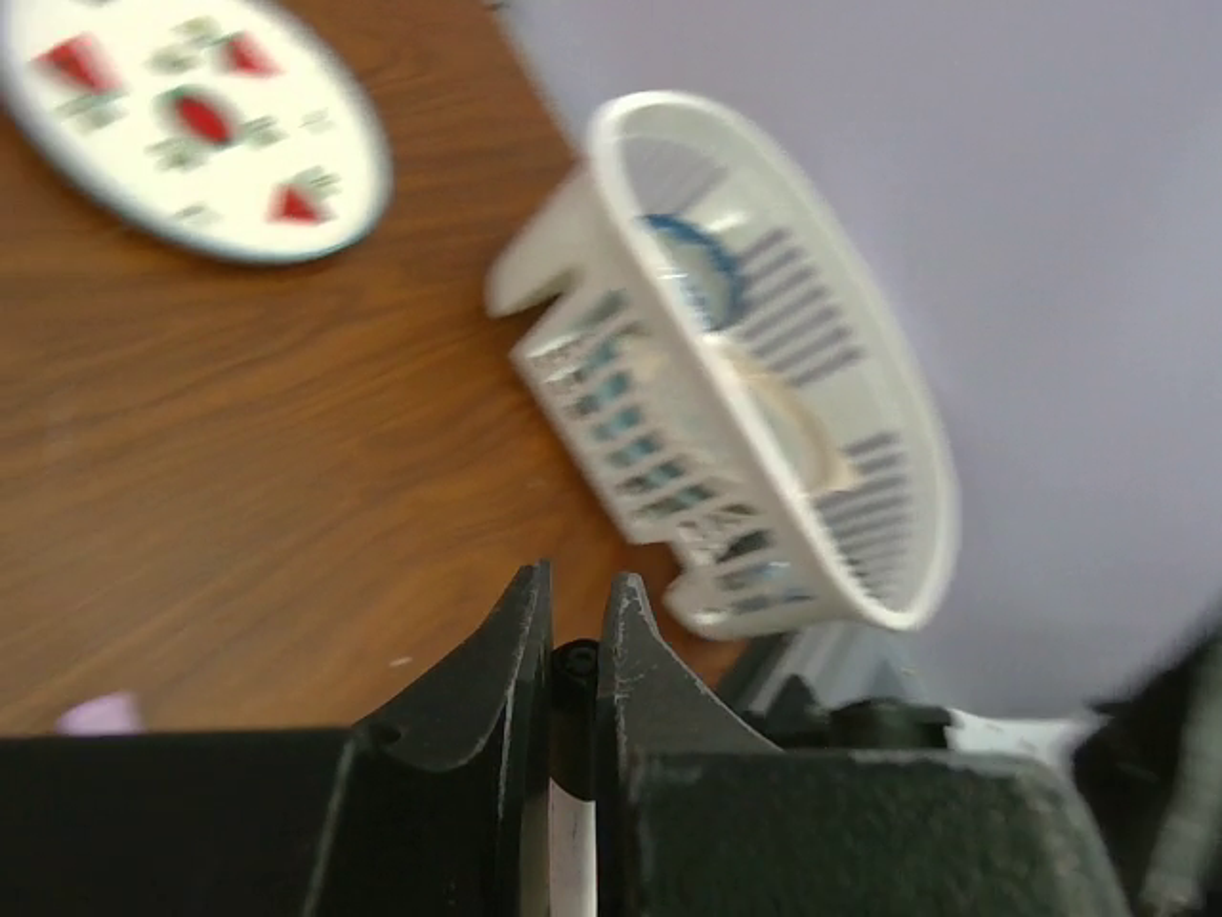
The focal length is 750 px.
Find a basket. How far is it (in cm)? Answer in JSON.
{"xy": [718, 367], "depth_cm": 42.9}
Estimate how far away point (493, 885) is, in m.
0.07
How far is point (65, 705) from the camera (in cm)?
29.6
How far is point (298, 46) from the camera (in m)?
0.49
